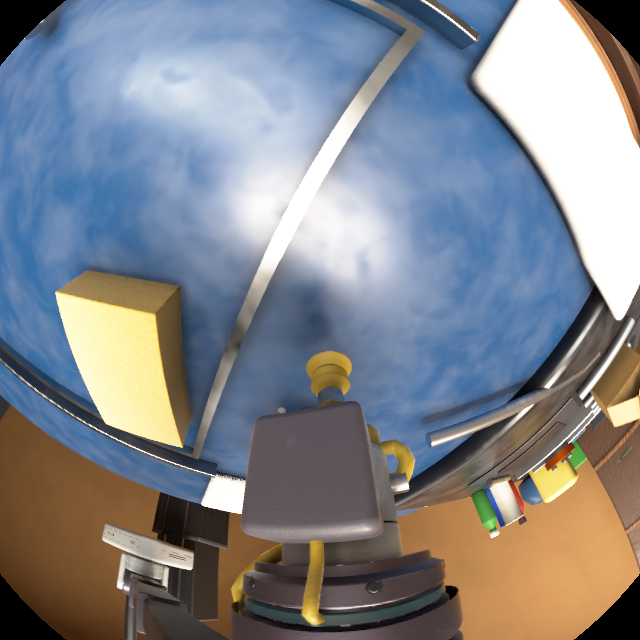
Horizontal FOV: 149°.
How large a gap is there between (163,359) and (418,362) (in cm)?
17.8

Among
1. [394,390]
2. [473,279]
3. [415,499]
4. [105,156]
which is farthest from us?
[415,499]

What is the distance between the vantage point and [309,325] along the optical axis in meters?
0.154

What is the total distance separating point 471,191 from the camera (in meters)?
0.115

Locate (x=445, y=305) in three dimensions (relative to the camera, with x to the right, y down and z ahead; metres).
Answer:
(0.087, -0.010, 0.156)

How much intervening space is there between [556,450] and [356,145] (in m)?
0.792

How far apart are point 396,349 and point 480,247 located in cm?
9.4

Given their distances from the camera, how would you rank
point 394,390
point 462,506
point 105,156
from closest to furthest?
point 105,156, point 394,390, point 462,506

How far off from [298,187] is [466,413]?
28.3 centimetres

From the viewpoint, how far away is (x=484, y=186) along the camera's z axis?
113 mm

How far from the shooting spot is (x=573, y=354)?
0.183m

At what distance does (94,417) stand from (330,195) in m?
0.331

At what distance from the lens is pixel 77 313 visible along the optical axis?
0.093 meters

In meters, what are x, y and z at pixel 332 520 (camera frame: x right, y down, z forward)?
(0.003, 0.040, 0.038)

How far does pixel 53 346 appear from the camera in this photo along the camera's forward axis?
5.45 inches

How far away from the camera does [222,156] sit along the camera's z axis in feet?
0.319

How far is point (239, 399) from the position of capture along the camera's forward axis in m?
0.184

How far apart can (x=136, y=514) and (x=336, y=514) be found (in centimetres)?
325.5

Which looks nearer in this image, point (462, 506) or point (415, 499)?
point (415, 499)

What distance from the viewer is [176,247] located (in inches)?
4.66

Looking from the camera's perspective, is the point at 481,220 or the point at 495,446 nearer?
the point at 481,220

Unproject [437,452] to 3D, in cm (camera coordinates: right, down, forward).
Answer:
(16.5, 18.6, 28.4)

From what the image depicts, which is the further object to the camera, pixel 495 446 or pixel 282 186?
pixel 495 446
